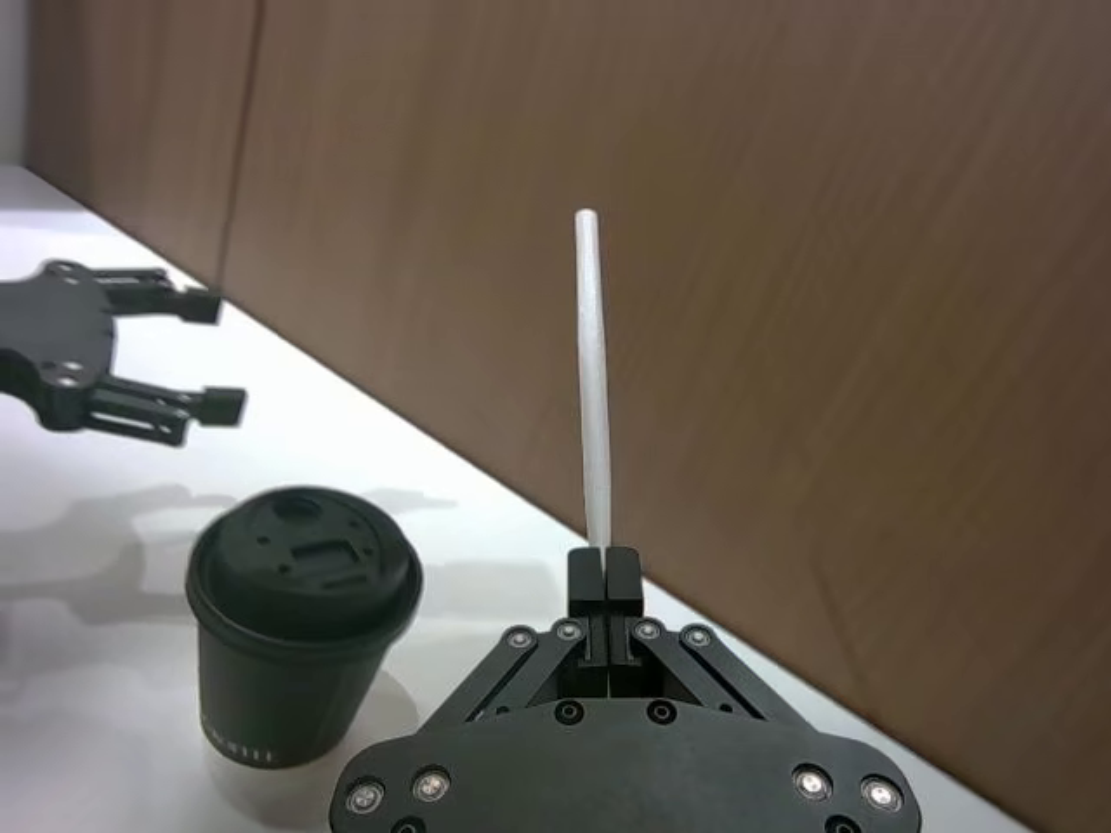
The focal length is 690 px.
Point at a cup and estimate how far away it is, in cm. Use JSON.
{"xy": [302, 582], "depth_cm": 23.7}
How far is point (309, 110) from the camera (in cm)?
54.9
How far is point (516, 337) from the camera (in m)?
0.515
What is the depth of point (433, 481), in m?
0.511
